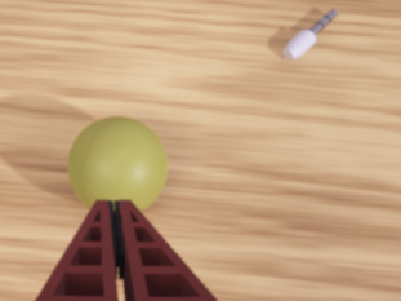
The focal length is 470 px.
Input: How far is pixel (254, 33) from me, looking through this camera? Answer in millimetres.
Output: Its depth is about 353mm.
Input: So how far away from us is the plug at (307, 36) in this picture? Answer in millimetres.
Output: Somewhere near 345mm.
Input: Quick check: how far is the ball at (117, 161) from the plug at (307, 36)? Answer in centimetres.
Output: Just about 17.4cm.
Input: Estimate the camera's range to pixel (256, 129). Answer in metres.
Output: 0.325m or so.
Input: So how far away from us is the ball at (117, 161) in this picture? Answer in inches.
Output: The depth is 9.4in.
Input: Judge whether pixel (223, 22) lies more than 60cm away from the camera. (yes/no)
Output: no
